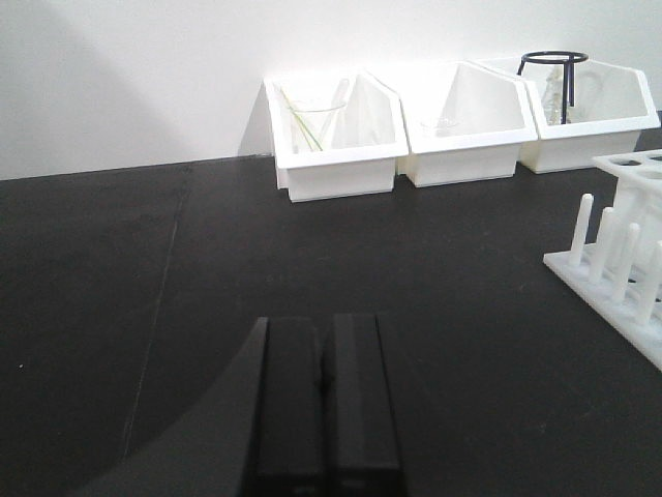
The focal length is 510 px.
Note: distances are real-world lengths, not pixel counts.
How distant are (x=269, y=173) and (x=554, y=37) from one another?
1.635 feet

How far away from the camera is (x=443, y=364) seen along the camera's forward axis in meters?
0.364

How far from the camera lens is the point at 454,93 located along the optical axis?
0.795 metres

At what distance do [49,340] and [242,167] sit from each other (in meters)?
0.406

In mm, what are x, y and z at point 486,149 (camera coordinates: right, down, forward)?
(206, -95, 631)

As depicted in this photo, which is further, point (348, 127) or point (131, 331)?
point (348, 127)

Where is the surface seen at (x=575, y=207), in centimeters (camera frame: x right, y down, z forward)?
(28.5, -2.1, 57.2)

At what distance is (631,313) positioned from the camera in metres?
0.386

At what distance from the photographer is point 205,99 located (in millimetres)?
772

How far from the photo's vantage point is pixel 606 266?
41.8 cm

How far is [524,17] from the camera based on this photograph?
0.786 meters

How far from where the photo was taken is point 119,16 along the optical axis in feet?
2.311

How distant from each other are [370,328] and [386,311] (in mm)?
327

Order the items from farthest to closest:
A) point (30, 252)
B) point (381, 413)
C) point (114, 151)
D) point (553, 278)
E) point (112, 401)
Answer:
point (114, 151) → point (30, 252) → point (553, 278) → point (112, 401) → point (381, 413)

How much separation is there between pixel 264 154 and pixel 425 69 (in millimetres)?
283

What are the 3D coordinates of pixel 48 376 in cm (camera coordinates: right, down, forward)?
(-19.9, 11.0, 37.9)

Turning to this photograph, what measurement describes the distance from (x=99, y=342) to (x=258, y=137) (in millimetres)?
468

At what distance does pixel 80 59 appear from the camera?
2.364 ft

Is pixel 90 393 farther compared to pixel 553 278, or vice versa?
pixel 553 278

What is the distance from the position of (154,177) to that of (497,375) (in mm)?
567

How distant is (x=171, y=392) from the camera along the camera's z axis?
14.03 inches

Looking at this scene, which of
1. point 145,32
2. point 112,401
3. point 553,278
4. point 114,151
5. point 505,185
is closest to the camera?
point 112,401
